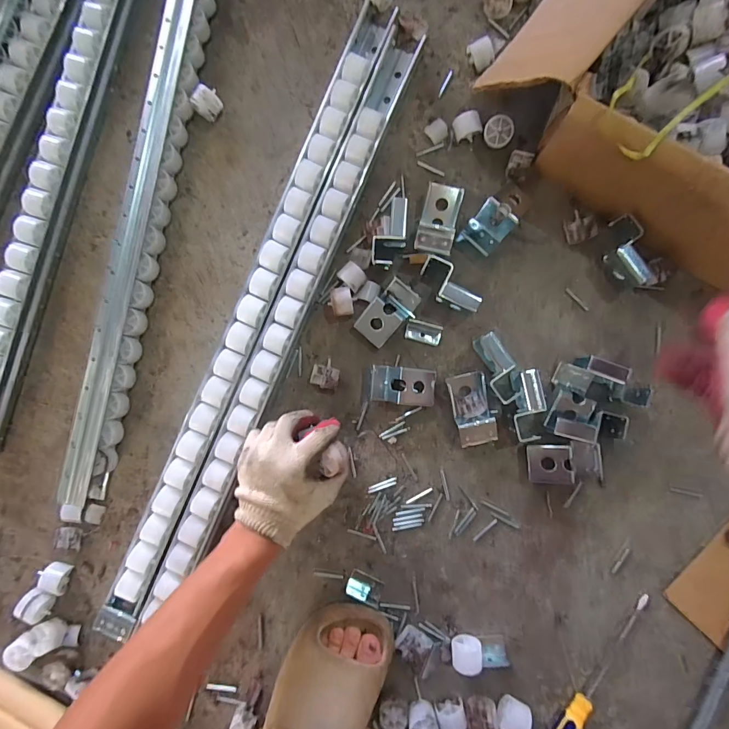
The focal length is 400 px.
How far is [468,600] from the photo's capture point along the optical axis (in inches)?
19.67

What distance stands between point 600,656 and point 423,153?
66.4 cm

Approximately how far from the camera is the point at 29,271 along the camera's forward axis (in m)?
0.497

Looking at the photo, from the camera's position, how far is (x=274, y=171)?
20.76 inches

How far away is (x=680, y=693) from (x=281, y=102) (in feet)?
2.920

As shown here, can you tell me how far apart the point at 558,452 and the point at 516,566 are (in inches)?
6.11

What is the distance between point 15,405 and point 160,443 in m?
0.201

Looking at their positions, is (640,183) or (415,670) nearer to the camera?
(640,183)

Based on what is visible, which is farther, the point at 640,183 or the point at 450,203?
the point at 450,203

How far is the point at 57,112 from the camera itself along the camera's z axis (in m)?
0.500

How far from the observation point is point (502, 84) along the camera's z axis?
44.7cm

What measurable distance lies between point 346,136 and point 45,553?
66.4cm

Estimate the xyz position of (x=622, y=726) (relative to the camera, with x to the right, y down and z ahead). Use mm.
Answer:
(312, 437, 483)

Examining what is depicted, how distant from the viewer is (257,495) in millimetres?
419

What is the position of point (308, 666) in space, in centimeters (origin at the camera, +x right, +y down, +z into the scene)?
(-6.4, 34.1, 45.3)

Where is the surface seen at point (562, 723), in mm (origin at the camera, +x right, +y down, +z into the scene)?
(234, 425, 475)

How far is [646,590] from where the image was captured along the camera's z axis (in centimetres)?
48.8

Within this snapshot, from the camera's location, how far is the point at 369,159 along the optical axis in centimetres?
49.0

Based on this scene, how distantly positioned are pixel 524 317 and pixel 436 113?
0.951ft

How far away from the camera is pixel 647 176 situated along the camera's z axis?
1.371 feet

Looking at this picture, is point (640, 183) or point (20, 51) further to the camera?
point (20, 51)
